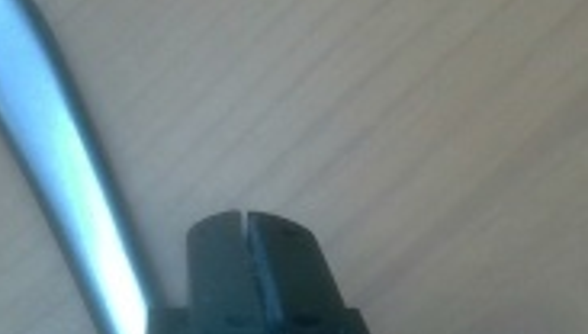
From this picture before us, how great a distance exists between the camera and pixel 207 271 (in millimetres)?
86

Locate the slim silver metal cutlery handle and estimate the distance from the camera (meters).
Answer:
(40, 149), 0.115 meters

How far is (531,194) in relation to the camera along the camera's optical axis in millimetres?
127

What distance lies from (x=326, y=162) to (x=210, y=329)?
5.5 centimetres

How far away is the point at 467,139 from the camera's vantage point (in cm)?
13.0

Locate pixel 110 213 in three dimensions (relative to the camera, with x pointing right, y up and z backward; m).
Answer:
(-0.031, -0.008, -0.113)

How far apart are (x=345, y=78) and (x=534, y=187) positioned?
0.123 ft

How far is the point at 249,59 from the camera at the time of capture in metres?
0.130

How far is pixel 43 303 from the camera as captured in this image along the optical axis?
11.0cm

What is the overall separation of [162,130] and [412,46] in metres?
0.048

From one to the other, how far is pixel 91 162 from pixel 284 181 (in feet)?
0.110

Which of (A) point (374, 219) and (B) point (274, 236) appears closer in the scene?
(B) point (274, 236)

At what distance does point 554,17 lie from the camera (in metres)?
0.141

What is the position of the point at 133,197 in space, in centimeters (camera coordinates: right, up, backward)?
(-2.8, -0.5, -11.8)

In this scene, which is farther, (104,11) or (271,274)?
(104,11)

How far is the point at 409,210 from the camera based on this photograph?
0.123m

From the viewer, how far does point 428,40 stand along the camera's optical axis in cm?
13.6
